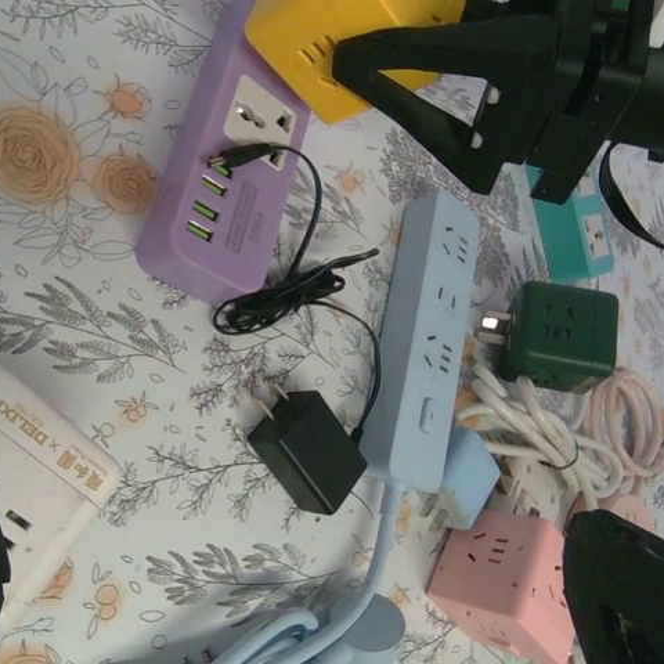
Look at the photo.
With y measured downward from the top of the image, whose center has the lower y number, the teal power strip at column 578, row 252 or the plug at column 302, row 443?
the teal power strip
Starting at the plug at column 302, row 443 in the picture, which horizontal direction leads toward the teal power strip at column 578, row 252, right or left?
right
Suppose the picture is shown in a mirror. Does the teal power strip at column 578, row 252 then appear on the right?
no
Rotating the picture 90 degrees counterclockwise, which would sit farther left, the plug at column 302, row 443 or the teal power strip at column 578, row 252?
the teal power strip
